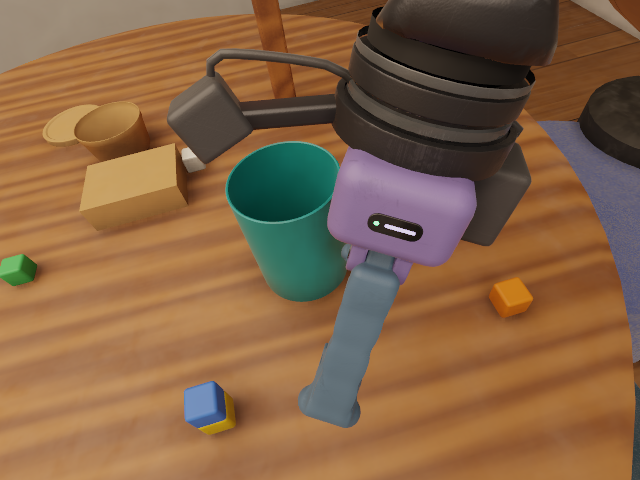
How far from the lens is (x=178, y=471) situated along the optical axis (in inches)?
11.50

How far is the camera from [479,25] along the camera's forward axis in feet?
0.333

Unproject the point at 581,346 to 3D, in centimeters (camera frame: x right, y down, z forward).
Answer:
(21.1, 8.6, 31.2)

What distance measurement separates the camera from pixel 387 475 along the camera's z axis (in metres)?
0.274

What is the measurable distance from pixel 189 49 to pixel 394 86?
0.722 m

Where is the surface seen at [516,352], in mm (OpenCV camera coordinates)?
(160, 92, 315)

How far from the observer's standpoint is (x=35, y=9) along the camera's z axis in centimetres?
222.9

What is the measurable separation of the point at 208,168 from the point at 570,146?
1.069m

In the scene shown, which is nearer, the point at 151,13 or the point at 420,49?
the point at 420,49

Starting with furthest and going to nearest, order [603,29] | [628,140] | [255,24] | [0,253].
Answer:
[603,29] > [628,140] > [255,24] > [0,253]

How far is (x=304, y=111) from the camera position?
0.142m

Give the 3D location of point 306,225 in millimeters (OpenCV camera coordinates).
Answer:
(-10, -10, 278)

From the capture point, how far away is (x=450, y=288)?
1.172ft

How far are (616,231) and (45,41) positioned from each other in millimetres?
3023

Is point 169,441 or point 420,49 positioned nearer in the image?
point 420,49

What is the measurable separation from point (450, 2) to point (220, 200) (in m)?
0.395

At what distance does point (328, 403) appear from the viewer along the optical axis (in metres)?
0.182

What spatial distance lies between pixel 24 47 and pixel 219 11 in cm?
119.7

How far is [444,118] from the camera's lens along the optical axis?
118 mm

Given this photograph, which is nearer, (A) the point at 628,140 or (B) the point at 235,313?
(B) the point at 235,313

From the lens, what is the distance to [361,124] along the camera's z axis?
0.129 metres

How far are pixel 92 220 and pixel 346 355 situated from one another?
394mm

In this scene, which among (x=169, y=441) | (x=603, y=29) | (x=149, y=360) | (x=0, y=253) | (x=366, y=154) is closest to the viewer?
(x=366, y=154)
